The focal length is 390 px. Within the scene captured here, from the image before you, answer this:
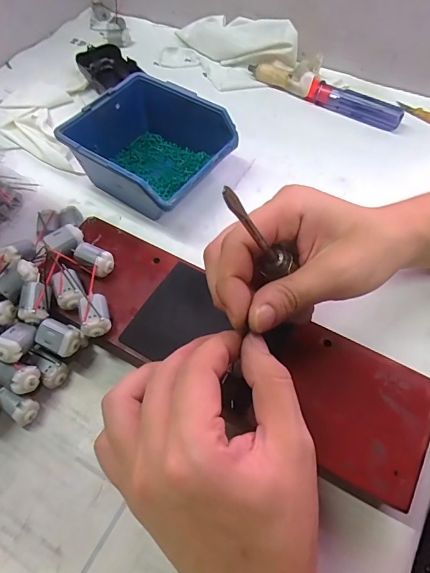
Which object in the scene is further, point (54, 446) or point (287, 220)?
point (54, 446)

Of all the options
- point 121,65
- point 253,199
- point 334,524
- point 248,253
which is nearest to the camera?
point 248,253

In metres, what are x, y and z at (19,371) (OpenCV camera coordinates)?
(-0.127, 0.055, 0.255)

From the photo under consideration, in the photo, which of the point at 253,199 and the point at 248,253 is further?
the point at 253,199

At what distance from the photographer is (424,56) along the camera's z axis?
41.1 cm

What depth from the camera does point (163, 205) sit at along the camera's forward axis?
1.023 ft

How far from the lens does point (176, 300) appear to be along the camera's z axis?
11.02 inches

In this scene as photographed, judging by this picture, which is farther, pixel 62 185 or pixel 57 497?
pixel 62 185

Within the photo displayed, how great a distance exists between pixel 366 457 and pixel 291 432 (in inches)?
3.11

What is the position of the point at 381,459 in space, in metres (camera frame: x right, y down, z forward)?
(0.097, 0.101, 0.229)

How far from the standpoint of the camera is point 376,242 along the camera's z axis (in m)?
0.221

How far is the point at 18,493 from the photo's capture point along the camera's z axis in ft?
0.807

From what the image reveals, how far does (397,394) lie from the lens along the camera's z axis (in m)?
0.248

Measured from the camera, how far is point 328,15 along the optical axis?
0.426 meters

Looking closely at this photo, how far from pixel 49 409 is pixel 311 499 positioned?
18.6cm

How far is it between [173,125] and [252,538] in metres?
0.352

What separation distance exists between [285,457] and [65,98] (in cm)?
44.8

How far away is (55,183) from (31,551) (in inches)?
11.91

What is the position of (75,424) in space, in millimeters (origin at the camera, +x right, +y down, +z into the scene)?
(-95, 93, 267)

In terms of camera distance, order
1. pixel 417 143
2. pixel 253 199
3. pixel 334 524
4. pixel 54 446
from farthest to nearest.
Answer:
pixel 417 143, pixel 253 199, pixel 54 446, pixel 334 524

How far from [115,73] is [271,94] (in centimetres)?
18.9

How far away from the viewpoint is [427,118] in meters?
0.428

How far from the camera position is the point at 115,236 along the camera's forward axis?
0.318m
